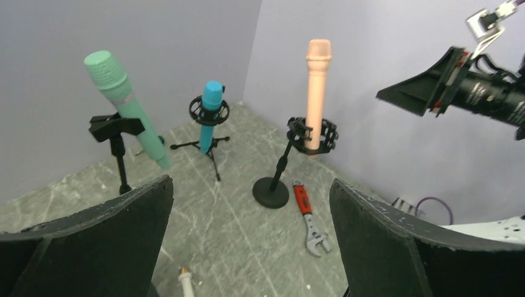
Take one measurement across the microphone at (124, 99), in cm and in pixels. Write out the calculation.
True size ~ 22.8 cm
Opposite edges: (92, 53), (169, 162)
Size in pixels = sqrt((169 - 92)**2 + (162 - 53)**2) = 133 px
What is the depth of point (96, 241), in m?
0.078
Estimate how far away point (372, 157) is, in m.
0.891
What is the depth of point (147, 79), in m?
0.727
